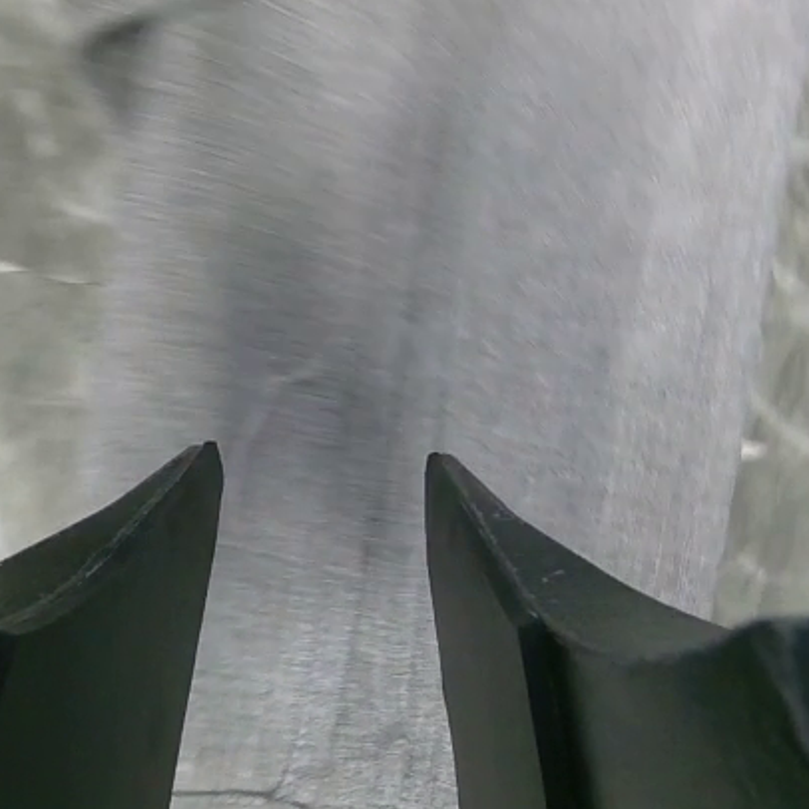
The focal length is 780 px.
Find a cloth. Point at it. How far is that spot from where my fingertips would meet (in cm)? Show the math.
Where the fingertips would meet: at (320, 472), depth ≈ 14.9 cm
Cloth: at (455, 176), depth ≈ 19.8 cm
Ahead = object depth - fingertip depth = 19.8 - 14.9 = 4.9 cm
Right of the fingertips ≈ 3.2 cm
Down from the fingertips ≈ -6.9 cm
Total distance = √(ahead² + right² + down²) = √(4.9² + 3.2² + (-6.9)²) = 9.0 cm
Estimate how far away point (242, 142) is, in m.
0.195
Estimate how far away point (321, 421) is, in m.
0.200
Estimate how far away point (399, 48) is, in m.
0.196
